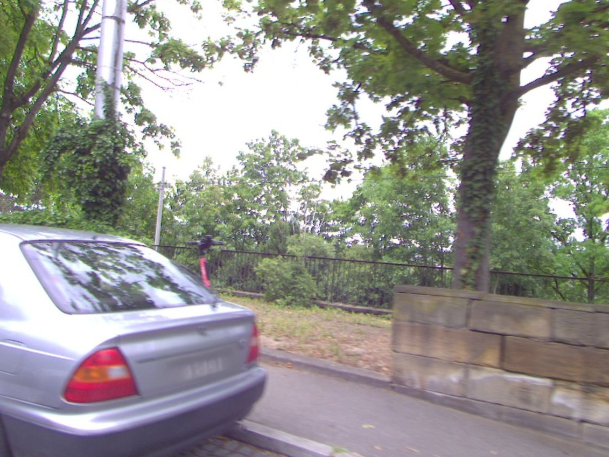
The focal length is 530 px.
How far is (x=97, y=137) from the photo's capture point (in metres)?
7.91

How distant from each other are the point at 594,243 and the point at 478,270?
28.9 metres

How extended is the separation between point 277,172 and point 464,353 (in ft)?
105

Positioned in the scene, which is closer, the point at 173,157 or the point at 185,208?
the point at 173,157

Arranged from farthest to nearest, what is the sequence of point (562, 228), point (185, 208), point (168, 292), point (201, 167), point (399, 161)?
point (201, 167) > point (185, 208) > point (562, 228) > point (399, 161) > point (168, 292)

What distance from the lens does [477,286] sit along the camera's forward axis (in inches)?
218

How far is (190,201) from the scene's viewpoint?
36.1 metres

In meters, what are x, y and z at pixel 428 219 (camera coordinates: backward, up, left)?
(-27.18, 0.43, -6.29)

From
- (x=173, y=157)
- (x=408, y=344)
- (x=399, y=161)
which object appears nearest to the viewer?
(x=408, y=344)

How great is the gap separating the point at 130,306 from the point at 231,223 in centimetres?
2959

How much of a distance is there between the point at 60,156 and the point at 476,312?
6444 mm

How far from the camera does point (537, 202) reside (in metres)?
23.8

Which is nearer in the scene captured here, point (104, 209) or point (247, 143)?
point (104, 209)

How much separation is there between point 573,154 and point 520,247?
18124mm

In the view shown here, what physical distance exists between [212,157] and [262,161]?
3731 millimetres

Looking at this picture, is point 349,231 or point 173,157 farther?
point 349,231

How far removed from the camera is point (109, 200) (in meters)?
7.95

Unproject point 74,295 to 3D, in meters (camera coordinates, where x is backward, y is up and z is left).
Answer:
(-4.02, -0.49, 1.77)

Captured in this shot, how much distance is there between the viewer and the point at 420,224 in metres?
32.9

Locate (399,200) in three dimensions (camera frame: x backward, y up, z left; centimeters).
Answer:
(-2631, 132, -467)

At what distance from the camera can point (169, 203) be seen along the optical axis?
37636 millimetres

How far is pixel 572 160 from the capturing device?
9.13 m

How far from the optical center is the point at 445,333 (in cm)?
477
